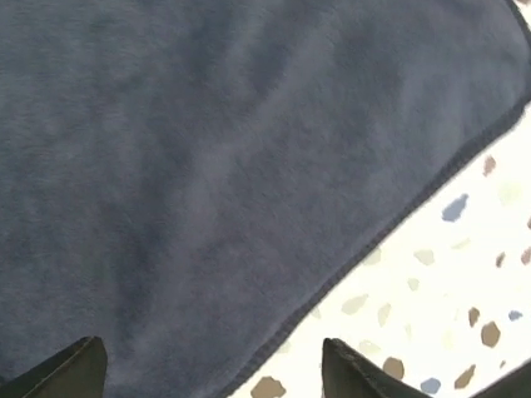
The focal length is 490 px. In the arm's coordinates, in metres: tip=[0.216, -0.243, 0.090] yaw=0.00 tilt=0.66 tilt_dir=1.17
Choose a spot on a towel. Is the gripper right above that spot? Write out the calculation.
Towel: pixel (145, 157)
Where the gripper would land: (166, 280)
Offset right in the picture ~ -0.008 m
Offset up in the picture ~ 0.055 m
Picture right, in the arm's axes = (cos(yaw), sin(yaw)) = (cos(0.00), sin(0.00)) = (1.000, 0.000)
Picture up, in the arm's axes = (-sin(yaw), cos(yaw)) = (0.000, 1.000)
Move = offset right * picture right + offset up * picture up = -0.008 * (1.000, 0.000) + 0.055 * (0.000, 1.000) = (-0.008, 0.055) m
Goal = tip + move = (0.216, -0.243) + (-0.008, 0.055) = (0.208, -0.188) m
Distance to move = sqrt((-0.008)**2 + 0.055**2) = 0.056 m
Lined up (within 0.02 m)? 0.056 >= 0.02, so no
